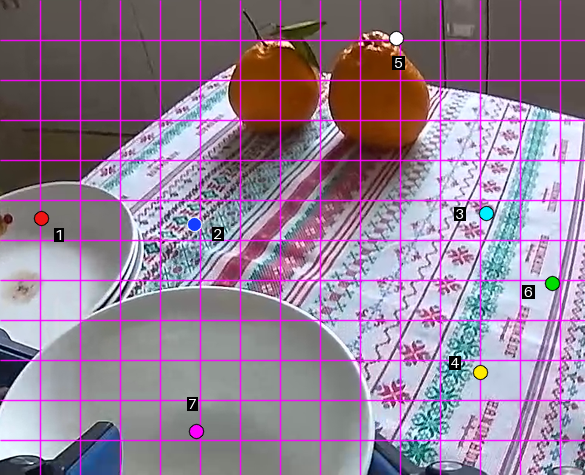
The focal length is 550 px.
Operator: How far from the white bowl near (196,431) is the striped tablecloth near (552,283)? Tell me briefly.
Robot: roughly 0.242 m
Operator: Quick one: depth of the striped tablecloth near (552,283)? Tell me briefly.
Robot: Maybe 0.313 m.
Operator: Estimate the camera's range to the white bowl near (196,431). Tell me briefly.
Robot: About 0.170 m.
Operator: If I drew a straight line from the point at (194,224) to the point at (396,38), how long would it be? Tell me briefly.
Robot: About 0.817 m.
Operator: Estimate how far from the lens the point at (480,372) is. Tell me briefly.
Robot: The depth is 0.270 m.
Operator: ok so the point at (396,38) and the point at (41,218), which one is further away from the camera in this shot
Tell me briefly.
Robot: I'd go with the point at (396,38).
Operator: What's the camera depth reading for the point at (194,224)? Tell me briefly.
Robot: Roughly 0.396 m from the viewpoint.
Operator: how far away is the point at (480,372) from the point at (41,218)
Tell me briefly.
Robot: 0.317 m or so.
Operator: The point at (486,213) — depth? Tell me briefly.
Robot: 0.371 m.
